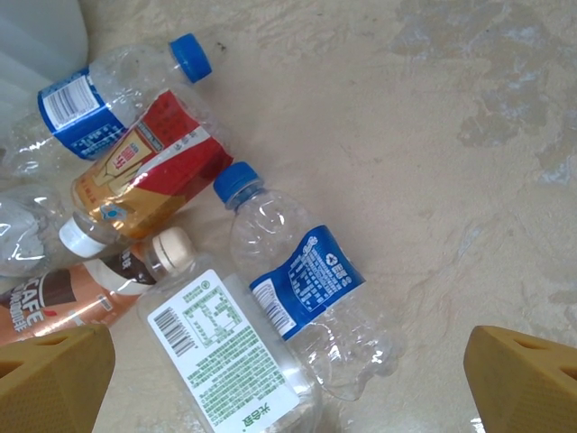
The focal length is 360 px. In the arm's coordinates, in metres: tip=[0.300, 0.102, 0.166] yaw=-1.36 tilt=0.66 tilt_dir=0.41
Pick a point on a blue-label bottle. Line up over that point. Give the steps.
Blue-label bottle: pixel (302, 285)
Where the gripper would land: (320, 309)
Offset right in the picture ≈ -0.010 m
Offset up in the picture ≈ 0.013 m
Picture right, in the arm's axes = (cos(yaw), sin(yaw)) = (cos(-1.36), sin(-1.36)) = (0.209, -0.978)
Picture up, in the arm's axes = (-sin(yaw), cos(yaw)) = (0.978, 0.209)
Move = offset right × picture right + offset up × picture up = -0.010 × (0.209, -0.978) + 0.013 × (0.978, 0.209) = (0.011, 0.012) m
Target = tip + move = (0.300, 0.102) + (0.011, 0.012) = (0.311, 0.114) m
Distance to move = √(0.011² + 0.012²) = 0.016 m
Lined up before the move (within 0.02 m)? 0.016 < 0.02, so yes
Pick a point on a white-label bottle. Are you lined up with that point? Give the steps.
White-label bottle: pixel (225, 360)
Where the gripper would land: (320, 309)
Offset right in the picture ≈ -0.056 m
Offset up in the picture ≈ -0.030 m
Picture right, in the arm's axes = (cos(yaw), sin(yaw)) = (cos(-1.36), sin(-1.36)) = (0.209, -0.978)
Picture up, in the arm's axes = (-sin(yaw), cos(yaw)) = (0.978, 0.209)
Move = offset right × picture right + offset up × picture up = -0.056 × (0.209, -0.978) + (-0.030) × (0.978, 0.209) = (-0.041, 0.048) m
Target = tip + move = (0.300, 0.102) + (-0.041, 0.048) = (0.259, 0.150) m
Distance to move = √((-0.041)² + 0.048²) = 0.063 m
Lined up (within 0.02 m)? 0.063 ≥ 0.02, so no
